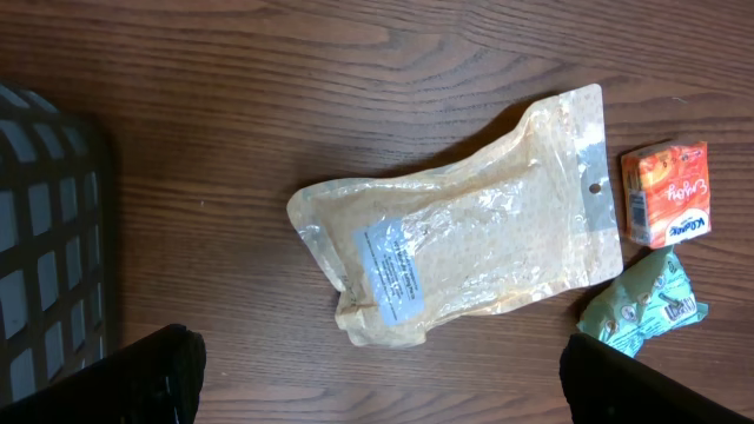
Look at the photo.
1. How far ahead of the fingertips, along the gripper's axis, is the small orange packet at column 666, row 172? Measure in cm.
About 19.5 cm.
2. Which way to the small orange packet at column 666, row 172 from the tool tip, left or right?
For the small orange packet at column 666, row 172, it's right.
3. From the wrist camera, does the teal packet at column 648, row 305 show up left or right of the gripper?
I'd say right.
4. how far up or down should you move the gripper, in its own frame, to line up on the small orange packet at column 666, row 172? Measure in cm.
It's 2.4 cm down in the gripper's frame.
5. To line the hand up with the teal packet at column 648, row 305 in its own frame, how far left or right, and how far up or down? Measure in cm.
You'd move 21.3 cm right and 12.5 cm down.
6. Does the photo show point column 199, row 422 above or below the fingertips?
Point column 199, row 422 appears below the fingertips in the photo.
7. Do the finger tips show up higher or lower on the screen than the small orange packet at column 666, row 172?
The finger tips are lower in the shot.
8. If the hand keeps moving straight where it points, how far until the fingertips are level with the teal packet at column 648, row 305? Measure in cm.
Around 16.5 cm to go.
